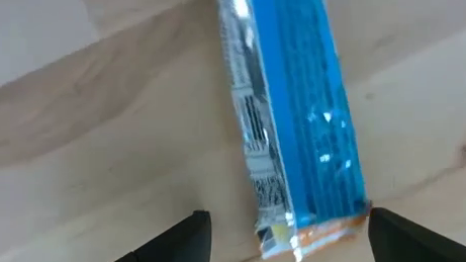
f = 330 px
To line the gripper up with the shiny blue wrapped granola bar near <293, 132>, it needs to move 0.4cm left.
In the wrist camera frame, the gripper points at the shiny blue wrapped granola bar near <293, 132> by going up.
